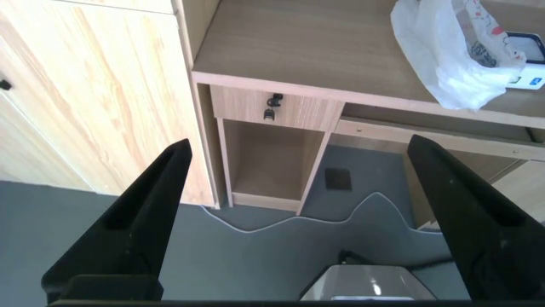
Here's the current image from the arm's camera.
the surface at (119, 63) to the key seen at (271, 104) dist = 317 mm
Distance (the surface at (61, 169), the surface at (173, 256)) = 485 mm
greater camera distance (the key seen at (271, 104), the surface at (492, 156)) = the surface at (492, 156)
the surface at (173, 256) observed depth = 1048 mm
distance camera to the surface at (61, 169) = 946 mm
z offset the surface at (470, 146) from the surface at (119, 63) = 127 mm
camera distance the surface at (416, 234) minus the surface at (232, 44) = 541 mm
